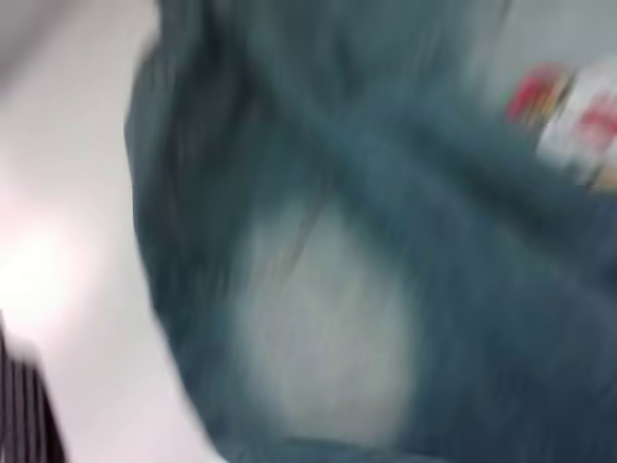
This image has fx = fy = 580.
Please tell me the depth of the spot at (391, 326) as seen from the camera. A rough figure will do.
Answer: 0.31m
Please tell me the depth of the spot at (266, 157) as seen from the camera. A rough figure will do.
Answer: 0.43m
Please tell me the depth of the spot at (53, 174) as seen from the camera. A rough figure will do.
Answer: 0.59m
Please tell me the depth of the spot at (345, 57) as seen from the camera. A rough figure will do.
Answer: 0.43m
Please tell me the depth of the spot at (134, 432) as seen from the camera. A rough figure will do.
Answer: 0.38m
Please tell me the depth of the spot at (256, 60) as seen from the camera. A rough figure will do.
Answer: 0.47m
